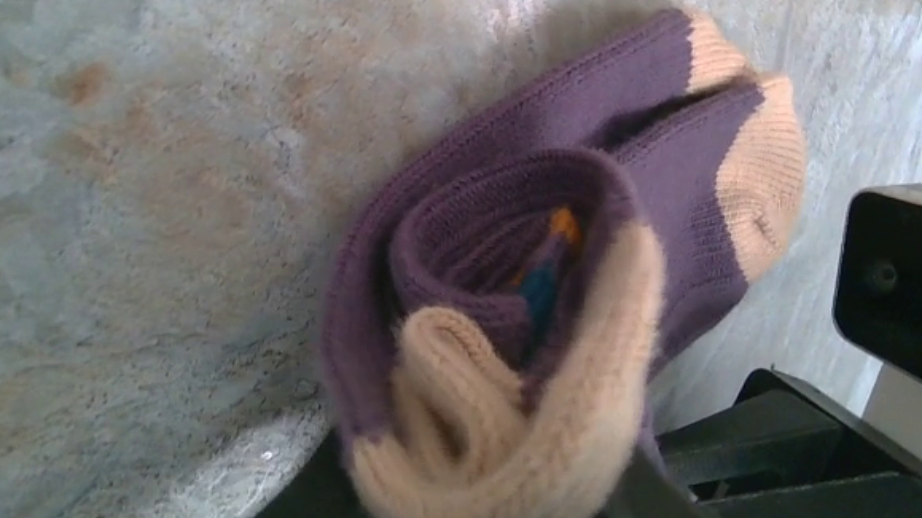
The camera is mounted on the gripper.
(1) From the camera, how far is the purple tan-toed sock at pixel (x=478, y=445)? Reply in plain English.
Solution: Roughly 69 mm from the viewpoint.
